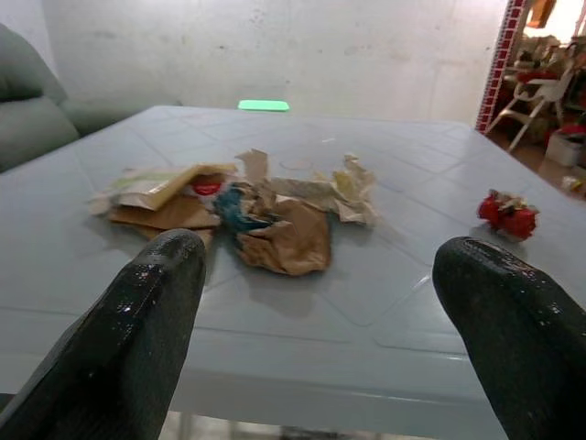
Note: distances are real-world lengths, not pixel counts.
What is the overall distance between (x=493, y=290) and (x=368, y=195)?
12.95 inches

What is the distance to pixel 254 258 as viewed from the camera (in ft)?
1.011

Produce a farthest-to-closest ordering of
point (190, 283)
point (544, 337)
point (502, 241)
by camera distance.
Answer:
point (502, 241)
point (190, 283)
point (544, 337)

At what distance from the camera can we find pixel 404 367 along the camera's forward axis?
0.223 meters

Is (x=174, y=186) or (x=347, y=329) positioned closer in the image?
(x=347, y=329)

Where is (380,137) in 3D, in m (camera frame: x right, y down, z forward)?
(0.183, -0.177, 0.794)

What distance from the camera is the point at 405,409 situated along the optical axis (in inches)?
7.98

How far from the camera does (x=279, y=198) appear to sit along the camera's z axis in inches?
15.40

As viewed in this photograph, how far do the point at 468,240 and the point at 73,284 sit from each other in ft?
0.944

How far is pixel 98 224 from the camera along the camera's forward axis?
1.213ft

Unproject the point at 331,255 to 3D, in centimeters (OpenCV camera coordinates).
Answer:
(3.3, 3.1, 33.4)

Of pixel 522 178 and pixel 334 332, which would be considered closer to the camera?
pixel 334 332

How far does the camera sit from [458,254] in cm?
9.2

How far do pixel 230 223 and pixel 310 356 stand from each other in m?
0.148

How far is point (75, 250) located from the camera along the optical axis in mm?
325

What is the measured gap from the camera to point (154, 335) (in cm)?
6.7

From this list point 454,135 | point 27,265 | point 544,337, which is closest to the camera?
point 544,337

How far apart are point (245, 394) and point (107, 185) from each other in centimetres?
35.7

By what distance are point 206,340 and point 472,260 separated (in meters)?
0.192

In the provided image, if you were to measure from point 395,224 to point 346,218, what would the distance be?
0.057 m

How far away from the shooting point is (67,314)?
0.829 feet

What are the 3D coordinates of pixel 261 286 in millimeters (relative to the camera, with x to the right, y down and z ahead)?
(-26, 51, 289)

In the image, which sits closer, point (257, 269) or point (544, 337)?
point (544, 337)
